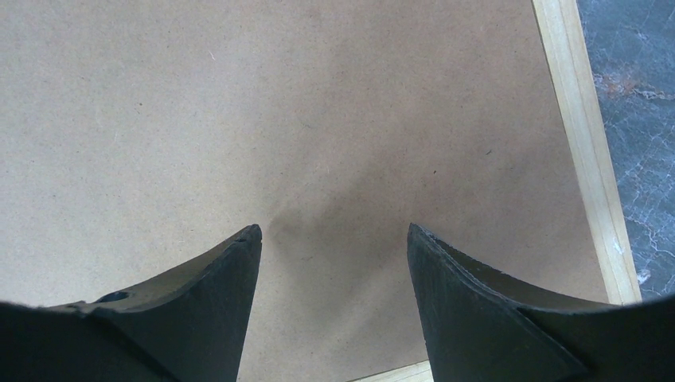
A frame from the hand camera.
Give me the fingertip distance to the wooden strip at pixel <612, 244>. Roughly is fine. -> I'd put it at 136 millimetres.
